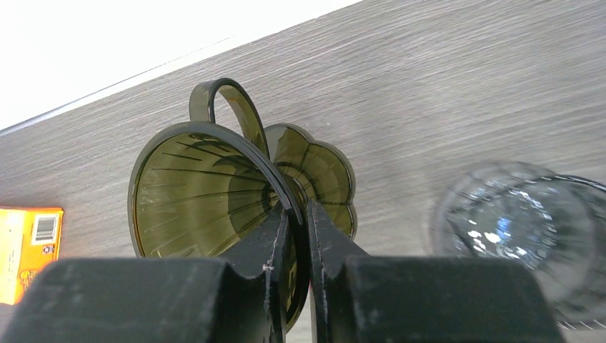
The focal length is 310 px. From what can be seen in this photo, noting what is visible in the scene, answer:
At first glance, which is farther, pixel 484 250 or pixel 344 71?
pixel 344 71

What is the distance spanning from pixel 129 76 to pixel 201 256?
31.2 cm

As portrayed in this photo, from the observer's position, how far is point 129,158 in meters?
0.36

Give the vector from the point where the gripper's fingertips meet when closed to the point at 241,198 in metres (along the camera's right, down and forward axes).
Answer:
(-0.034, -0.002, 0.033)

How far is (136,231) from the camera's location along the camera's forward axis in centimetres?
16.0

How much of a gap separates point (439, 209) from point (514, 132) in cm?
8.8

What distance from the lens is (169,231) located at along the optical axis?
16.8 centimetres

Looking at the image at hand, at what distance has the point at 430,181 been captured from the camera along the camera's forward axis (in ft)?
0.88

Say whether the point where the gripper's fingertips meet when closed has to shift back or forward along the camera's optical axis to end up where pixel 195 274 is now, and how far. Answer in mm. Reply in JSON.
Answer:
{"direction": "back", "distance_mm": 115}

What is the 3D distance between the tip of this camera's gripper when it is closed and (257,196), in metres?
0.04

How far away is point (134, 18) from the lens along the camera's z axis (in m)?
0.31

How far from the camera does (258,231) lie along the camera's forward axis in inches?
4.01

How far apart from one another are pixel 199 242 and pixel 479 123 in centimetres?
24.0

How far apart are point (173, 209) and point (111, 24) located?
0.25 meters

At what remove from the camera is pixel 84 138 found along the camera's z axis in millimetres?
387

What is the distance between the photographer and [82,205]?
37.7 centimetres

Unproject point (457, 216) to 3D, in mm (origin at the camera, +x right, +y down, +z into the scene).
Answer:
(128, 36, 257)

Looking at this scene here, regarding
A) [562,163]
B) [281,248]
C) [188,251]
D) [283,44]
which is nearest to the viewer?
[281,248]

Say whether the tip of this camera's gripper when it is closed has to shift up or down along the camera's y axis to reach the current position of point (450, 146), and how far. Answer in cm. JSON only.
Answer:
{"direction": "up", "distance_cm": 3.9}

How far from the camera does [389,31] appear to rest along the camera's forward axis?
0.956 ft

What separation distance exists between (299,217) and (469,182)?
7.90 inches

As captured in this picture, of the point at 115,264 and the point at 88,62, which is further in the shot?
the point at 88,62

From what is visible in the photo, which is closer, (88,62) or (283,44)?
(283,44)

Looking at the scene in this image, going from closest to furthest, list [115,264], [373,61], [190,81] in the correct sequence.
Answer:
[115,264], [373,61], [190,81]

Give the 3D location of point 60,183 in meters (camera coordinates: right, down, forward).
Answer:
(-0.313, 0.014, 0.391)

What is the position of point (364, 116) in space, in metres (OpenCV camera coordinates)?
(0.056, -0.053, 0.290)

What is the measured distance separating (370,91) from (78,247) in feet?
1.26
